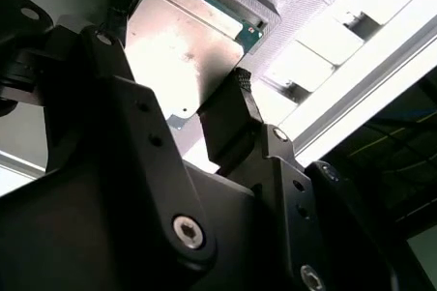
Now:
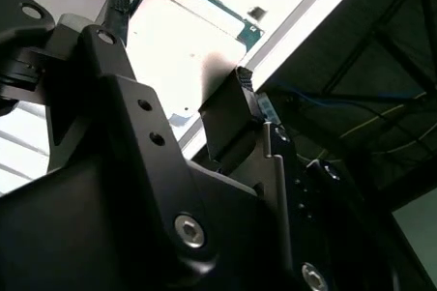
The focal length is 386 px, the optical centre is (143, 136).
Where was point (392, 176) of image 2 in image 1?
[401, 195]
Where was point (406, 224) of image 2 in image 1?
[421, 253]
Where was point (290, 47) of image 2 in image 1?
[338, 136]
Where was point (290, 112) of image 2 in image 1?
hidden
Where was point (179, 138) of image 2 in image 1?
hidden
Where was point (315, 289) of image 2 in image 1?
on the gripper
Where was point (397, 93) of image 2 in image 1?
[410, 111]
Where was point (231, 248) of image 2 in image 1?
on the gripper
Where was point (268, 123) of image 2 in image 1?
on the gripper
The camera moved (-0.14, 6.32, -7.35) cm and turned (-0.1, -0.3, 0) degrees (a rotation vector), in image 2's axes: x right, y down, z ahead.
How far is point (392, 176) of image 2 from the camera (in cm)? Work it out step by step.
Match in image 1: (401, 195)
Lens distortion: small
Corrected for the turn = (401, 195) rotated by (0.1, 0.3, 0) degrees = (404, 195)
Shift in y = 195 − 176 = 19 px
Pixels from centre = 195 − 136 = 59 px
Depth = (focal length × move down − pixels from centre × move ahead) ÷ shift = (386 × 6.32 − 59 × (-7.35)) ÷ 19 = (2439.52 − (-433.65)) ÷ 19 = 2873.17 ÷ 19 = 151.2 cm
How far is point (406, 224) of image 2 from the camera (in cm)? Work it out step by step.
Match in image 1: (421, 253)
Lens distortion: too large to triangulate
Depth ≈ 113.4 cm
